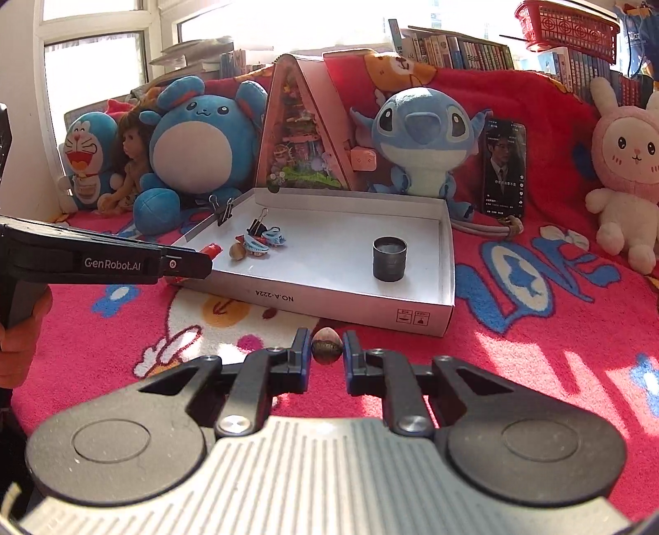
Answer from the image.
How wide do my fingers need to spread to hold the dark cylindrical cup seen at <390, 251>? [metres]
0.032
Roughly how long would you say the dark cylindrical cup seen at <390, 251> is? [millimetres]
47
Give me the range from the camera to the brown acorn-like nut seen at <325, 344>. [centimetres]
12.8
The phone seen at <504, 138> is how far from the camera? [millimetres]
400
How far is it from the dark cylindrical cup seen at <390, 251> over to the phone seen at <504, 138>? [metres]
0.305
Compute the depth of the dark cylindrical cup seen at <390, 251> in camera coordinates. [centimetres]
30.0
